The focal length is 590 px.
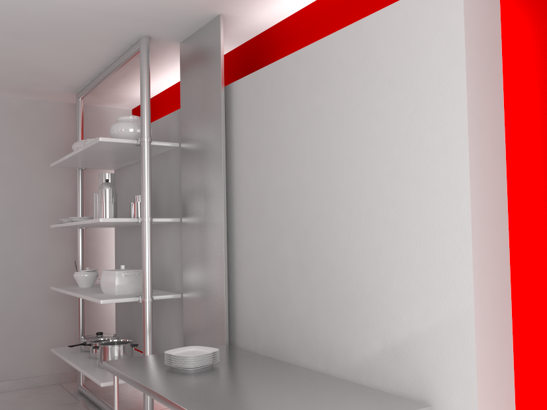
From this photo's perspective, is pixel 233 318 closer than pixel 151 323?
Yes

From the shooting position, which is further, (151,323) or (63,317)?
(63,317)

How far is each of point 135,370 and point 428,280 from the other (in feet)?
4.73

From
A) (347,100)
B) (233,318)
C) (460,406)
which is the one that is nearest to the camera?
(460,406)

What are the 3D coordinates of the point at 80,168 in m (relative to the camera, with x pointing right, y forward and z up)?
(-1.65, 5.08, 0.31)

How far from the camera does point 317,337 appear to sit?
8.89 ft

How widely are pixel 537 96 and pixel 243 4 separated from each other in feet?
5.95

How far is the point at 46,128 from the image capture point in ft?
18.0

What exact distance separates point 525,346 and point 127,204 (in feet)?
12.1

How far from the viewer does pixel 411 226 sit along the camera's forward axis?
2211 millimetres

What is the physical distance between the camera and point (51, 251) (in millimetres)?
5441

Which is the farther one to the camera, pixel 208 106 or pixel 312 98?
pixel 208 106

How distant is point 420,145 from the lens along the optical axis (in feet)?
7.13

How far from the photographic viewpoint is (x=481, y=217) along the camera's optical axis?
2000 mm

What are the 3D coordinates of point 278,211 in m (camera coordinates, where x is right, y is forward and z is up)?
(0.03, 3.01, -0.04)

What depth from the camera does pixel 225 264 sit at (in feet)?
11.1

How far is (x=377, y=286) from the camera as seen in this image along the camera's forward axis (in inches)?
93.2

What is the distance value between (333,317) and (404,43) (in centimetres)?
120

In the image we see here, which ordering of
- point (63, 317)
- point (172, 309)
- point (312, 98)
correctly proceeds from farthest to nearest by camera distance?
point (63, 317) > point (172, 309) > point (312, 98)

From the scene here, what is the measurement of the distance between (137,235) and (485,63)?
135 inches

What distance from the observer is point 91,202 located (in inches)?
223

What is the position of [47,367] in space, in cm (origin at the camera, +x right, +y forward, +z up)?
(-204, 536, -147)

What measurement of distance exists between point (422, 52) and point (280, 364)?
156 cm
